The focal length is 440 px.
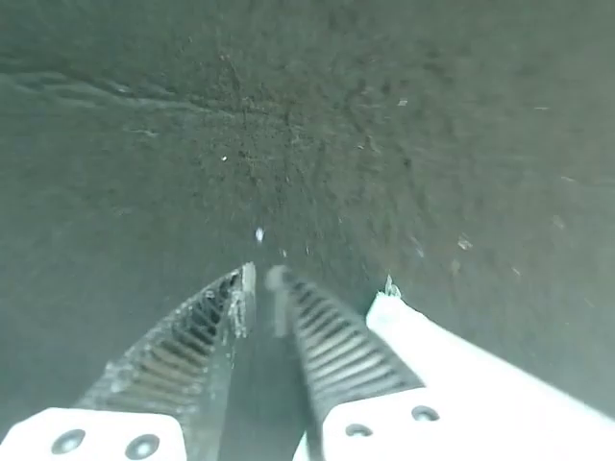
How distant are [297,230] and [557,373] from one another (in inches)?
5.97

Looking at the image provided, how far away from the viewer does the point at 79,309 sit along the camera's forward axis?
213 mm

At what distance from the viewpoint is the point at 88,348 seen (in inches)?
8.43

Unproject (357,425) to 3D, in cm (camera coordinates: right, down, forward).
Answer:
(1.0, 3.4, 7.5)

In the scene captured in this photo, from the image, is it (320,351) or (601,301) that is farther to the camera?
(601,301)

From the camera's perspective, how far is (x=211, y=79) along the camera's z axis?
21.7 cm

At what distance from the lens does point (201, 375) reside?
3.75 inches

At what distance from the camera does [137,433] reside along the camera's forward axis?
0.07 m

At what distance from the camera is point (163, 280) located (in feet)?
0.69

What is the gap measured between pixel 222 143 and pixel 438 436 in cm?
16.3

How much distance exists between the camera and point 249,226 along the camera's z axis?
20.8 cm

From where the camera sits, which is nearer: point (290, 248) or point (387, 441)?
point (387, 441)

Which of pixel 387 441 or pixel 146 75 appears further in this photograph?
pixel 146 75

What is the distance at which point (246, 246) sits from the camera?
20.9 cm

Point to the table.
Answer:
[404, 134]

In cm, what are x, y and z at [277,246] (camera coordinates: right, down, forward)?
(-1.0, 1.0, 20.8)

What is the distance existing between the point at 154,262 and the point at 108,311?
33 mm

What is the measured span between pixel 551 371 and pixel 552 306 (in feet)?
0.11
